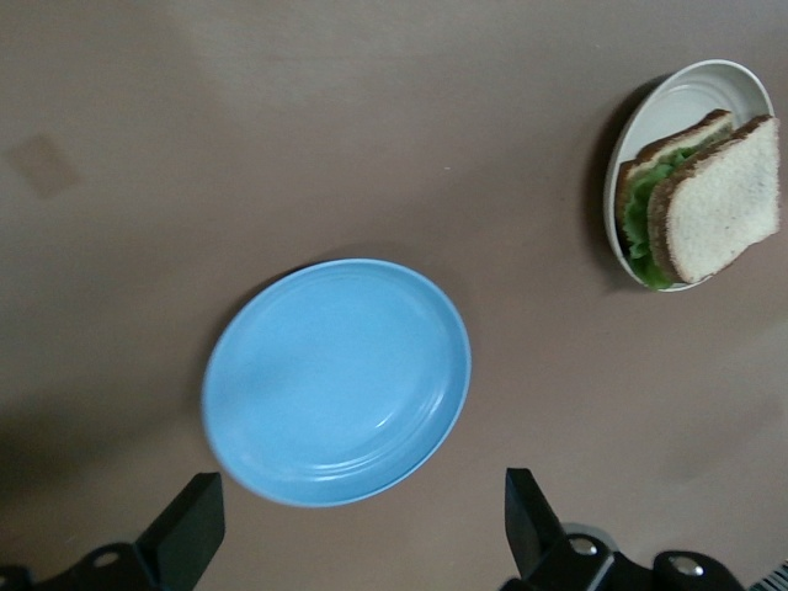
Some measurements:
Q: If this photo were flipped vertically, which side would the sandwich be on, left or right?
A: right
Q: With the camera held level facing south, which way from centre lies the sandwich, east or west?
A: west
